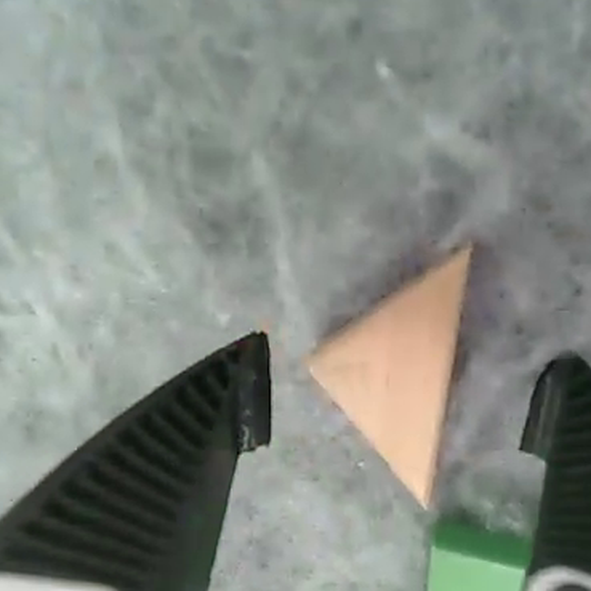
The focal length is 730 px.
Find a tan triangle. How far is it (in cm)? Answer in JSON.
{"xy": [401, 362], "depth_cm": 12.6}
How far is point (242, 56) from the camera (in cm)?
12.3
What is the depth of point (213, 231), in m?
0.134
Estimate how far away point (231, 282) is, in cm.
13.6
